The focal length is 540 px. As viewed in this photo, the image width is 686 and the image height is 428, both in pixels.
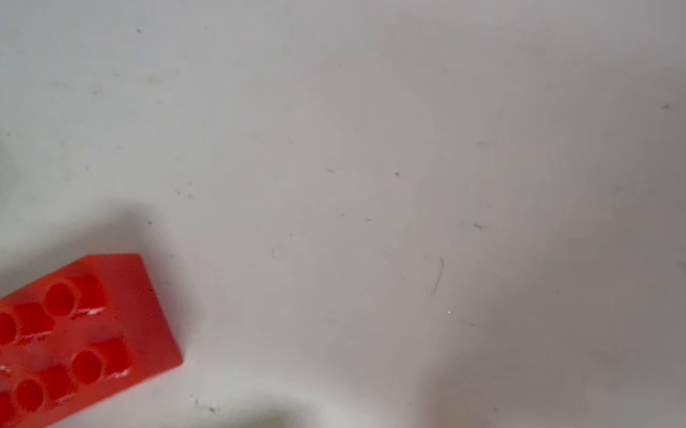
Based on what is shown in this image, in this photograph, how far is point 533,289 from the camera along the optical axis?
133 mm

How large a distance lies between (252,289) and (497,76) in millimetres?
83

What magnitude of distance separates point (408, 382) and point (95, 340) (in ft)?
0.259

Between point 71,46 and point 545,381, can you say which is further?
point 71,46

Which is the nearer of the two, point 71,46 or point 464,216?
point 464,216

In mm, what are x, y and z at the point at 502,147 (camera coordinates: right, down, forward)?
(42, -16, 136)

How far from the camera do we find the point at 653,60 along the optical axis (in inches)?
5.07

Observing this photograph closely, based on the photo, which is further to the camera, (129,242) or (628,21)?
(129,242)

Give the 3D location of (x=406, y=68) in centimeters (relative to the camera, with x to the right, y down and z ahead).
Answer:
(1.8, -3.5, 14.3)

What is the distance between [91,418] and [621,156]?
0.519 feet

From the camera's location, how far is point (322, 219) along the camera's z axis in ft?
0.480

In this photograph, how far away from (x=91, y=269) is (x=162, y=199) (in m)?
0.026

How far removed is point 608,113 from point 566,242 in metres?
0.032

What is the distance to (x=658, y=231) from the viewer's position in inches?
4.97

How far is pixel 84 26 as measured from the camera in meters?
0.164

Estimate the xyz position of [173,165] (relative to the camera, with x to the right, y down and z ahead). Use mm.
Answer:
(-44, -11, 156)

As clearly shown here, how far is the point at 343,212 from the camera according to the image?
145 mm

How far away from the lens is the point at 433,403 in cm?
13.7

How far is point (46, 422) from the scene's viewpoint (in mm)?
143

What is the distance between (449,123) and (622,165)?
4.5 centimetres

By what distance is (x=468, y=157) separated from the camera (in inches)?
5.44
